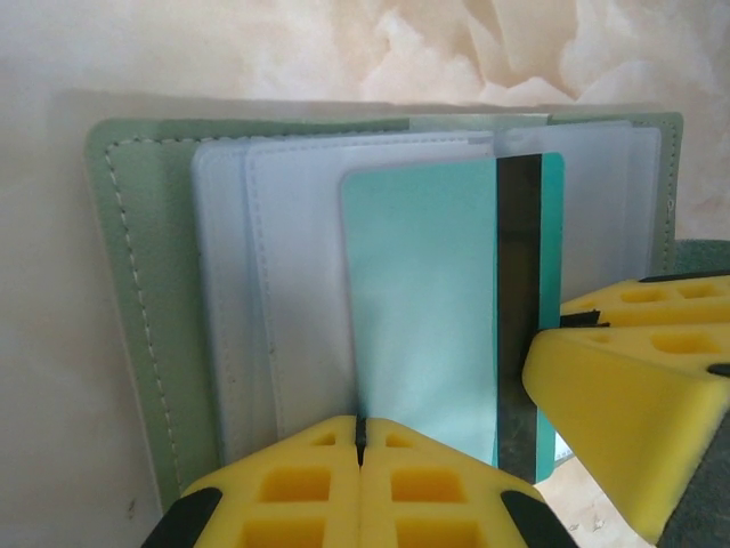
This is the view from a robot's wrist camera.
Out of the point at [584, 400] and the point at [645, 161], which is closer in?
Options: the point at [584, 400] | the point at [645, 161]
the point at [584, 400]
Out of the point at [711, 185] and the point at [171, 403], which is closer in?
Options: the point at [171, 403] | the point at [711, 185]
the point at [171, 403]
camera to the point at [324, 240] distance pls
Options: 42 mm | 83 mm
83 mm
